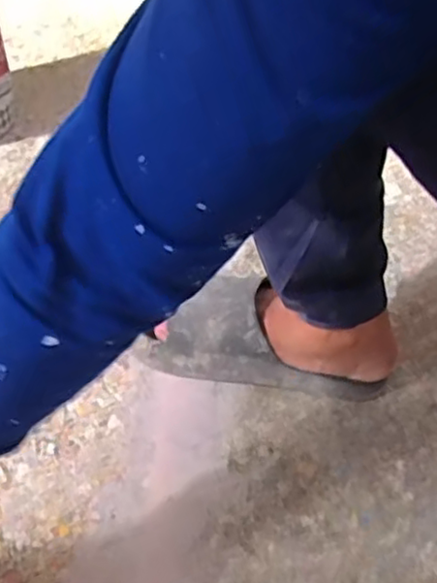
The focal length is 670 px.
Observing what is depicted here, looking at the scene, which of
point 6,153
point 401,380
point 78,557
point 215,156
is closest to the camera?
point 215,156

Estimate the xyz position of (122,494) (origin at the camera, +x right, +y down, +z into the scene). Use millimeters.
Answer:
(-87, 184, 591)

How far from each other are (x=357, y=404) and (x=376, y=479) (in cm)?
8.3

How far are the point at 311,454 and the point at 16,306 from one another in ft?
1.311

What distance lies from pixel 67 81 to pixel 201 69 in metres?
0.829

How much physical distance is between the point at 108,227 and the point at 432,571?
45.7 cm

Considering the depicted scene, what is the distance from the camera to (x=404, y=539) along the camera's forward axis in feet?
1.942

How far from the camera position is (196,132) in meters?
0.260

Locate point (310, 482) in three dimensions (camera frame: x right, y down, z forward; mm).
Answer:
(86, 179, 618)

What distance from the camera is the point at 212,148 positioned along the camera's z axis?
26.1 cm

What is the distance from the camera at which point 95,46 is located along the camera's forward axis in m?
1.098

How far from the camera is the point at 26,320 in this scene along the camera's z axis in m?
0.321

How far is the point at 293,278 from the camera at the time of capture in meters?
0.532

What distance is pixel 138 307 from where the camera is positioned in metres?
0.338

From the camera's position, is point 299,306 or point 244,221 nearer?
point 244,221

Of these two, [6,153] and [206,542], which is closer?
[206,542]

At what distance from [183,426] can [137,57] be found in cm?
43.8

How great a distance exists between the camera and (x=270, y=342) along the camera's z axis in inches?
25.66

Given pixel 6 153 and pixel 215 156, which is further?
pixel 6 153

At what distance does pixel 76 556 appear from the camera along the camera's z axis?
551 mm

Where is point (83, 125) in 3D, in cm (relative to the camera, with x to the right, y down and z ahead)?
(-5.7, -6.9, 28.6)

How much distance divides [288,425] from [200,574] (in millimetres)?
175

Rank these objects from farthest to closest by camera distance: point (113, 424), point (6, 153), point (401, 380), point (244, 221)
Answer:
point (6, 153)
point (401, 380)
point (113, 424)
point (244, 221)
